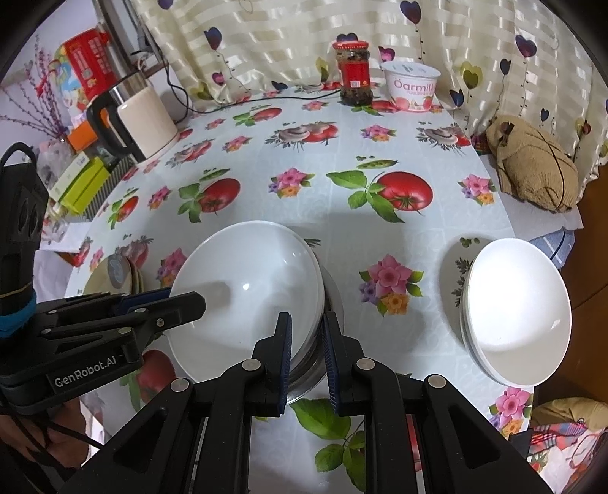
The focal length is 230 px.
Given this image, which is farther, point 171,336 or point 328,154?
point 328,154

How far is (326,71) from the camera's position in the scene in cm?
42.1

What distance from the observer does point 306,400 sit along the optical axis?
0.160m

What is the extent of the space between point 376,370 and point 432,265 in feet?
0.516

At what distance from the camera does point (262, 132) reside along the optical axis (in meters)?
0.378

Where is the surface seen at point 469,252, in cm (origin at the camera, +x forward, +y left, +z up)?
(18.9, -16.5, 0.6)

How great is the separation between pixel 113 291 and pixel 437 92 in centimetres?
71.4

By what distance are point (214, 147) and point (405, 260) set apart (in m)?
0.389

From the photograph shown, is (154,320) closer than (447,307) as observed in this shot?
Yes

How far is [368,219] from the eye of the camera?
23.3 centimetres

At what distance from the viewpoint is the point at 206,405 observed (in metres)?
0.061

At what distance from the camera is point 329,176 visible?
0.278 meters

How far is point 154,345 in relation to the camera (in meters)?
0.209

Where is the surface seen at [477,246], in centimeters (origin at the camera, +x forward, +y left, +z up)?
(19.0, -17.8, 1.3)

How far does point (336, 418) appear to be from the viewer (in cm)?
14.8

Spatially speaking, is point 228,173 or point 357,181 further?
point 228,173

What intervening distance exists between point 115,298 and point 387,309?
21.5 centimetres
